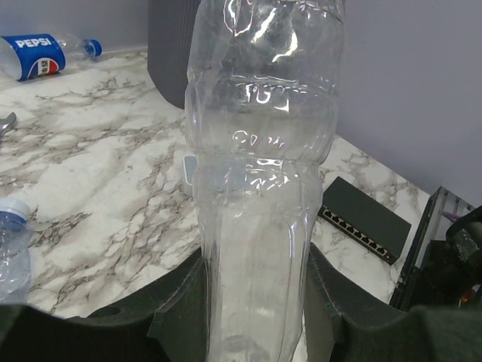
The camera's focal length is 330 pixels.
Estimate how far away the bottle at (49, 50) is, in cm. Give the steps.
Physical size: about 6.0 cm
Edge pixels: (49, 35), (51, 73)
Size in the image = sqrt((51 - 49)^2 + (73 - 35)^2) = 38 px
Distance from the camera = focal length * physical size / size in the image = 330 * 6.0 / 38 = 52.1 cm
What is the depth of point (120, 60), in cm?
68.4
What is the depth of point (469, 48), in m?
0.618
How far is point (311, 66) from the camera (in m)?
0.107
